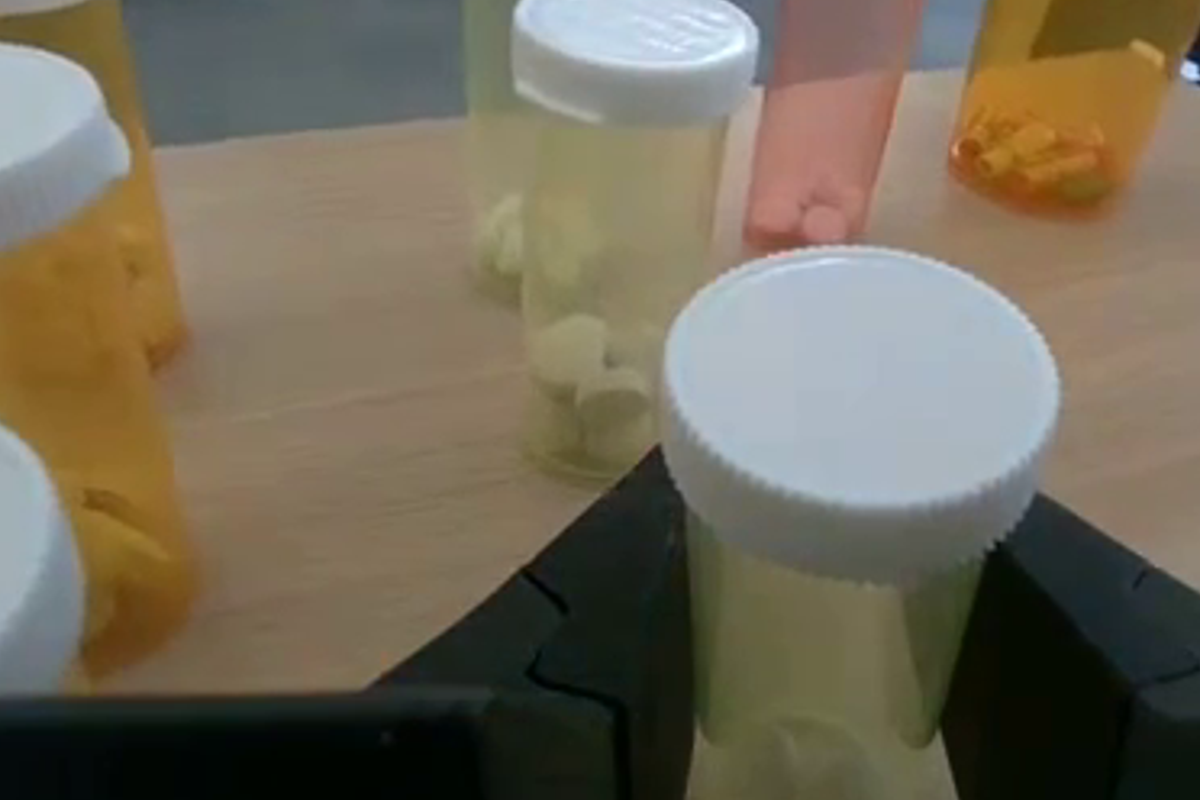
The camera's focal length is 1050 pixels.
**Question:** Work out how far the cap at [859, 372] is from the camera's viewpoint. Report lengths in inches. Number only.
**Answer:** 3

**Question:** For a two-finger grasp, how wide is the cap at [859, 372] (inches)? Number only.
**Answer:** 1

